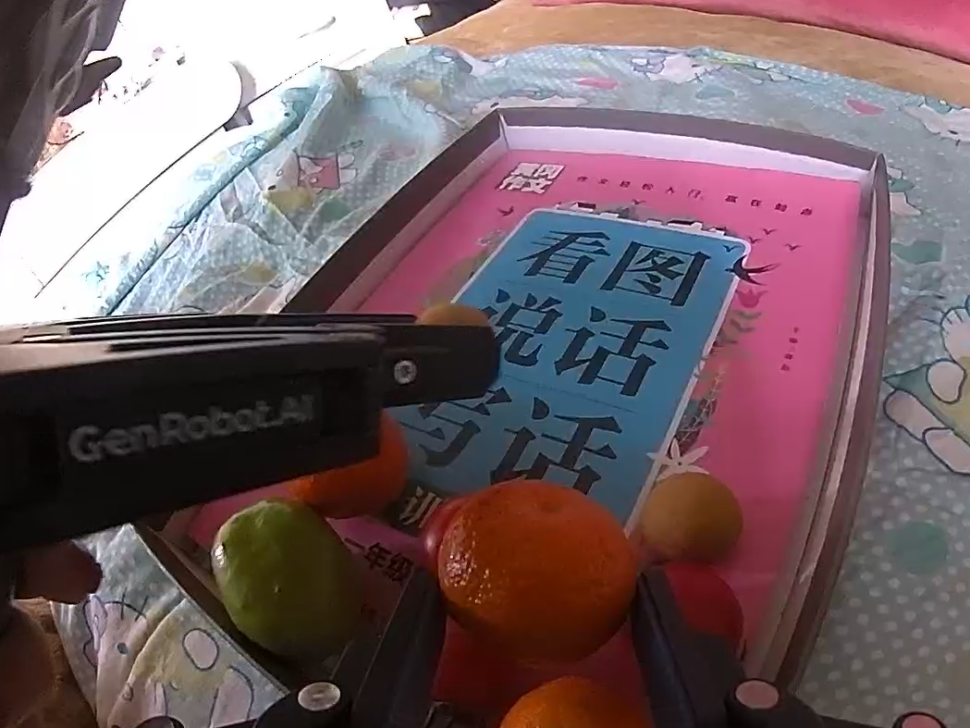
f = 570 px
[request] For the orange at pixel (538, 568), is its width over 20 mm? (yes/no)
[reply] yes
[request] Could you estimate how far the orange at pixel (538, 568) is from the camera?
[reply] 105 mm
